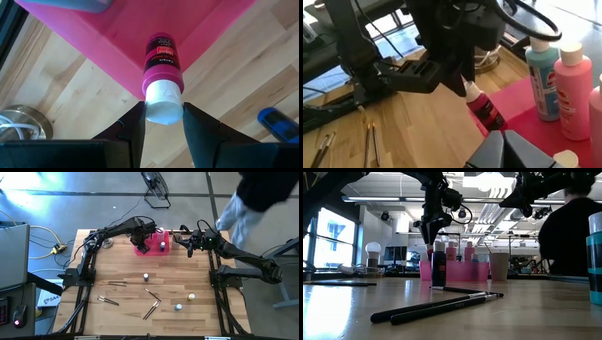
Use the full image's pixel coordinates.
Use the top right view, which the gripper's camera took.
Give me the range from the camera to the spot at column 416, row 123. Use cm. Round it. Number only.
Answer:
57
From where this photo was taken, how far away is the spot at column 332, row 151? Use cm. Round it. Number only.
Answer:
60
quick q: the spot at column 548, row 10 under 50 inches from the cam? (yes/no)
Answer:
no
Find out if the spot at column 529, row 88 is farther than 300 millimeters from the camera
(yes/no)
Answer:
yes
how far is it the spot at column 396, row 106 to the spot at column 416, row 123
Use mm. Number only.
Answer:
108
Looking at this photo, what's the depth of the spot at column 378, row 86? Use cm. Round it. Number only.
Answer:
70
